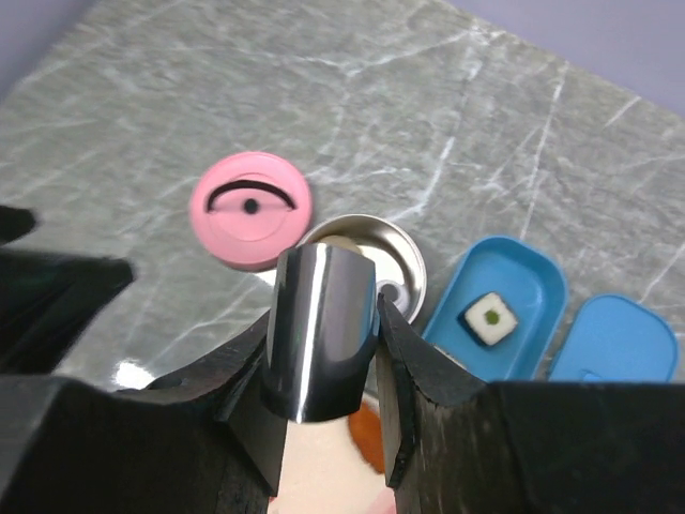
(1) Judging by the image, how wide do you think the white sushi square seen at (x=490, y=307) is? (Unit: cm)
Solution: 3.9
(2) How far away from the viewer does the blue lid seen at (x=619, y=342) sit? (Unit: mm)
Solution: 408
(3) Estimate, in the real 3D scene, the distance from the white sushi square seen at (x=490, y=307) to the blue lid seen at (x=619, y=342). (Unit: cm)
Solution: 13.7
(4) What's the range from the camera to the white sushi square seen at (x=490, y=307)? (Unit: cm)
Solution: 39.5
